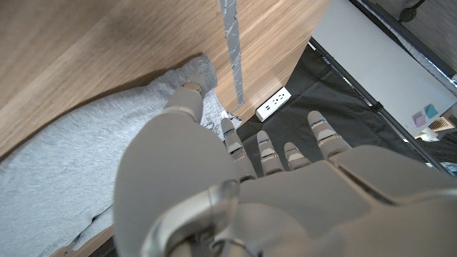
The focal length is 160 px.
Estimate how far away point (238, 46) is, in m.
0.22
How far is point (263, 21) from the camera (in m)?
0.21
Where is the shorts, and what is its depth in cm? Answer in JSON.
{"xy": [71, 168], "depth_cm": 16.7}
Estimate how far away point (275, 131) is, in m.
0.68
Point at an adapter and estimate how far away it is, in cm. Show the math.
Pixel: (275, 105)
Edge pixels: (258, 117), (288, 91)
Span in the image = sqrt((288 - 258)**2 + (117 - 91)**2) = 40 px
Real span ~ 15.1 cm
Distance from the camera = focal length * real span / span in the image = 160 * 15.1 / 40 = 60.4 cm
